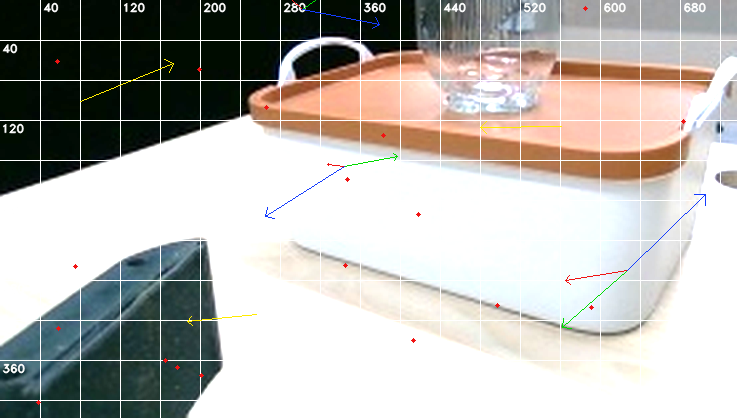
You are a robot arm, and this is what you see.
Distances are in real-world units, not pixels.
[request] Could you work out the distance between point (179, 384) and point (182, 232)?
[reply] 37.7 cm
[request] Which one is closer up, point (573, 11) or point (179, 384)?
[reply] point (179, 384)
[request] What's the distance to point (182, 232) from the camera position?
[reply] 43.8 cm
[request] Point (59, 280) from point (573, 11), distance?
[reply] 154.1 cm
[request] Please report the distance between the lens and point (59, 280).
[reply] 39.0 cm
